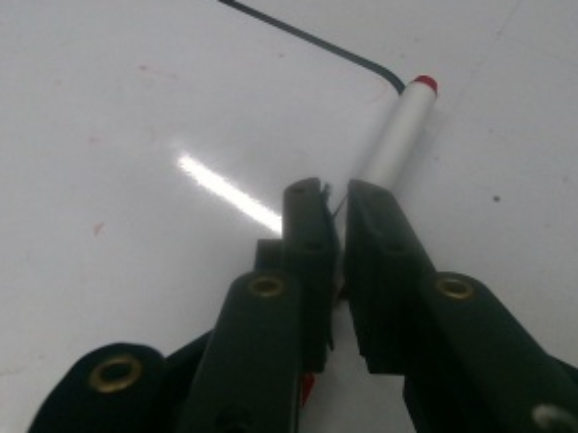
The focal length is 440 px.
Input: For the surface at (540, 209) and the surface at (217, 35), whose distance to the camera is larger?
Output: the surface at (217, 35)
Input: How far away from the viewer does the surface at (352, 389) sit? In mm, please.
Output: 110 millimeters
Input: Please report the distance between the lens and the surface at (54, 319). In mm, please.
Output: 113 millimeters
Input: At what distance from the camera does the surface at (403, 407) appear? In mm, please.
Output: 108 millimeters
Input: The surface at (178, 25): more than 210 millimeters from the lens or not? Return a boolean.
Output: false
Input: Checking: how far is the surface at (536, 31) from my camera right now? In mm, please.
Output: 176 millimeters
